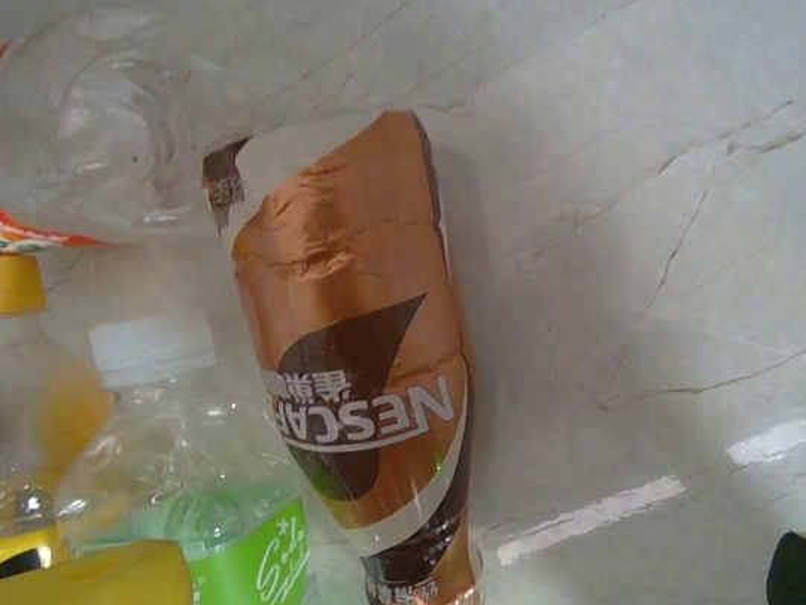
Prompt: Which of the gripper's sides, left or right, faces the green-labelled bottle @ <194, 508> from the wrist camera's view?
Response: left

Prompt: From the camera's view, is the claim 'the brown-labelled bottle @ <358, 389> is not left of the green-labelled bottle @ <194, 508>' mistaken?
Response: no

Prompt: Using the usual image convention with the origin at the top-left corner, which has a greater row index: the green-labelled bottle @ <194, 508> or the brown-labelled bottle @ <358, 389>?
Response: the green-labelled bottle

